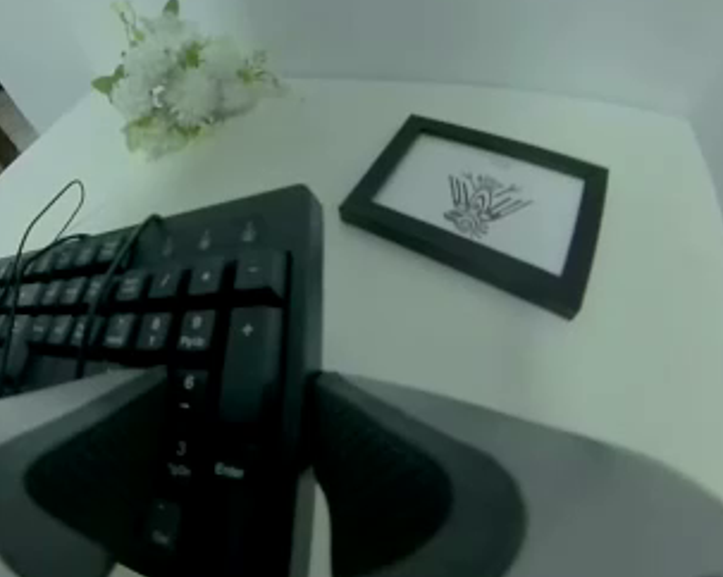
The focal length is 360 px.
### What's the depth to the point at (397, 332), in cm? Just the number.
21.1

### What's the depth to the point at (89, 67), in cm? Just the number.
41.7

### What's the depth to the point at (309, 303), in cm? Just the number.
11.5

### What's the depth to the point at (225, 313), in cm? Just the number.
11.0

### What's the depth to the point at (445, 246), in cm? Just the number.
21.8

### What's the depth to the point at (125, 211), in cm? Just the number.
27.4

